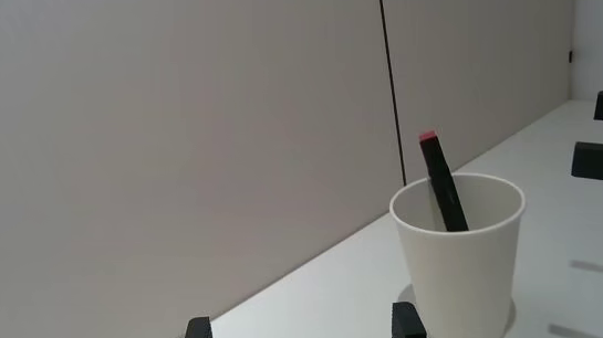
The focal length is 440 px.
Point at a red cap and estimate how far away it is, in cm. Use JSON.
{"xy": [427, 136], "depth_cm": 34.3}
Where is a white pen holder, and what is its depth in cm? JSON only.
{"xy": [459, 270], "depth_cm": 28.7}
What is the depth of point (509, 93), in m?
0.65
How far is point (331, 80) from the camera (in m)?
0.45
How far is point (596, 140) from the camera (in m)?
0.60
